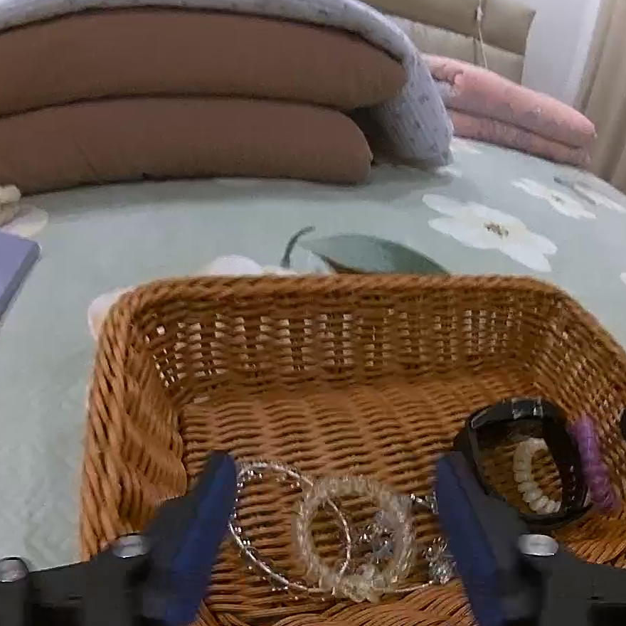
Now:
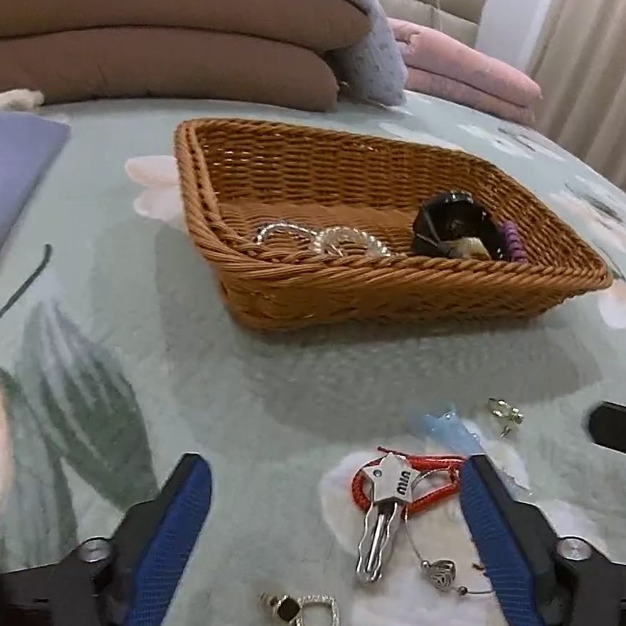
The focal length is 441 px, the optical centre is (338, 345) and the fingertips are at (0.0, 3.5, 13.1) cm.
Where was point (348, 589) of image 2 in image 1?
out of view
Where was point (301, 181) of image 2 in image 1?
[302, 355]
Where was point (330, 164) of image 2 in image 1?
[343, 328]
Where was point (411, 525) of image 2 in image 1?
out of view
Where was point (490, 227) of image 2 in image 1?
[561, 435]
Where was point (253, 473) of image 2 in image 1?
out of view
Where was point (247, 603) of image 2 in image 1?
out of view
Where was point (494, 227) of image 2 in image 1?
[566, 435]
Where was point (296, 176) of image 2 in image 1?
[294, 349]
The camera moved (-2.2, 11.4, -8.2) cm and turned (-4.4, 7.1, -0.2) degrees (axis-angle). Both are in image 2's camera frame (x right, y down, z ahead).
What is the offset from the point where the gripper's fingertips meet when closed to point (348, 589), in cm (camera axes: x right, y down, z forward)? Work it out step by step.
Match in image 1: out of view, so can't triangulate
Depth by eye ~ 14.2 cm
Right of the camera ~ 0.4 cm
Down from the camera ~ 8.8 cm
Offset = (right, down, depth) - fingertips = (0.4, 8.8, 14.2) - (0.0, 3.5, 13.1) = (0.4, 5.3, 1.1) cm
Between the fingers? no
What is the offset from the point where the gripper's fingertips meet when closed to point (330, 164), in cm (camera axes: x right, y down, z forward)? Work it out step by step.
Match in image 1: (343, 328)
Lens distortion: too large to triangulate
Depth by eye ~ 32.5 cm
Right of the camera ~ -0.7 cm
Down from the camera ~ -14.2 cm
Offset = (right, down, depth) - fingertips = (-0.7, -14.2, 32.5) - (0.0, 3.5, 13.1) = (-0.7, -17.7, 19.4) cm
Between the fingers? no
